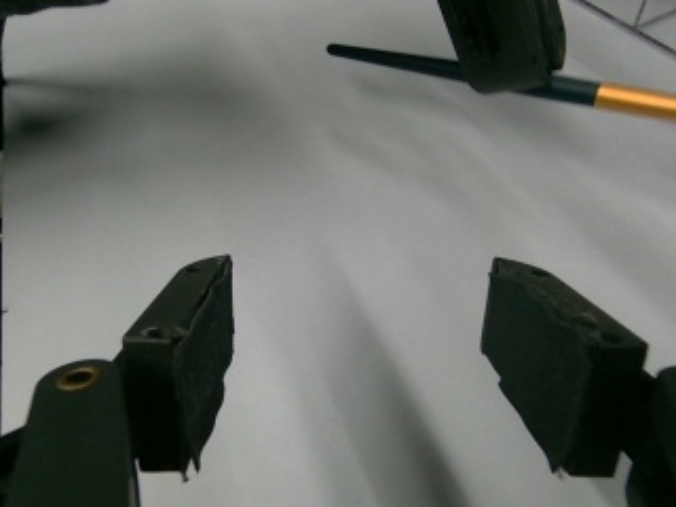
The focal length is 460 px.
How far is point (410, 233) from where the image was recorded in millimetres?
181

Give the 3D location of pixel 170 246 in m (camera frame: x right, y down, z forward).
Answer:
(-0.074, -0.003, 0.200)

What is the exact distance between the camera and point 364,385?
0.492 ft

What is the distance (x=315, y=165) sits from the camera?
212 millimetres

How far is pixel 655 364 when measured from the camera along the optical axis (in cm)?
13.9

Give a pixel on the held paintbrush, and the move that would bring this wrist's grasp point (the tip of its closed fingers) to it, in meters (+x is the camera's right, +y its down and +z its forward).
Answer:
(655, 102), offset (0.087, -0.049, 0.022)

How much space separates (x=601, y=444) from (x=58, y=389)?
0.249 ft

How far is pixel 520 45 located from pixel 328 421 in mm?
128

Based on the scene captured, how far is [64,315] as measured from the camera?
0.187m

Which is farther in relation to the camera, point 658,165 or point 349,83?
point 349,83

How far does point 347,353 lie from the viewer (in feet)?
0.516

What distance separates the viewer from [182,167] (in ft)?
0.749

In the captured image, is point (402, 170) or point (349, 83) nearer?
point (402, 170)

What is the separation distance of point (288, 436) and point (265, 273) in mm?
64

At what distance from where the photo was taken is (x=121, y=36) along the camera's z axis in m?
0.319

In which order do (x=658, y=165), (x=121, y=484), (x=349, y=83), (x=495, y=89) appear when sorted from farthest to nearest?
(x=349, y=83) > (x=658, y=165) > (x=495, y=89) > (x=121, y=484)

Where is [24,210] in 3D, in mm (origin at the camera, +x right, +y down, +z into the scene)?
(-165, -23, 231)

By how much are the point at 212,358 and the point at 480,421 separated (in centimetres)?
9.0
